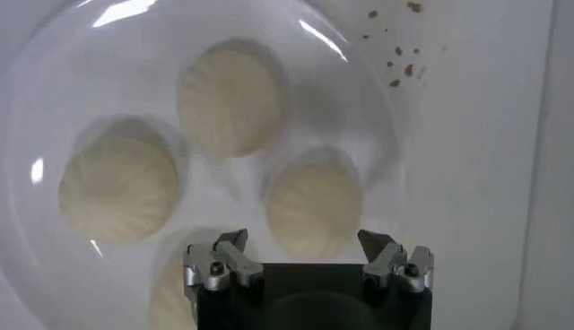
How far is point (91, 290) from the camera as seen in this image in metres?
0.24

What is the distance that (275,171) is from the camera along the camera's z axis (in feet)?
0.85

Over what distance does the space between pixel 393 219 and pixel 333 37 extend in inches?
6.59

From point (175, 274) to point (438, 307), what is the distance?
0.27m

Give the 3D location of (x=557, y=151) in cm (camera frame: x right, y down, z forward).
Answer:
(26.5, -1.5, 28.9)

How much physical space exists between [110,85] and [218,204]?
0.407ft

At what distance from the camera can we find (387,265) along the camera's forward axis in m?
0.15

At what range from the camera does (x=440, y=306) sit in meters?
0.31

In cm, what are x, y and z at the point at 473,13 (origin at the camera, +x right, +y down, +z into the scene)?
(17.2, -14.4, 27.5)

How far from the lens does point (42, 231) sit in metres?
0.23

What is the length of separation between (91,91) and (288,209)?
18.1cm

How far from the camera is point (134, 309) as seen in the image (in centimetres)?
24.8

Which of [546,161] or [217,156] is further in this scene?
[546,161]

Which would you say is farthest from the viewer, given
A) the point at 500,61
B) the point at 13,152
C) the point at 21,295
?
the point at 500,61

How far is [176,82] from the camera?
9.16 inches

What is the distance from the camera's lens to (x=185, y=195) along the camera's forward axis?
247mm

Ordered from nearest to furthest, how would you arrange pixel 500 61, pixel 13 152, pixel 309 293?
pixel 309 293 → pixel 13 152 → pixel 500 61

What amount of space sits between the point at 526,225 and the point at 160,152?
1.231 ft

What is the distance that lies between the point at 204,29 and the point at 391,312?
225mm

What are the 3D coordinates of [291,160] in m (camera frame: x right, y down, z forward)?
(0.001, -0.005, 0.258)

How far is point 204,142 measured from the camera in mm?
242

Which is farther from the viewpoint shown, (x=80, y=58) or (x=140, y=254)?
(x=140, y=254)

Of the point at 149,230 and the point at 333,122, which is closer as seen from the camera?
the point at 149,230
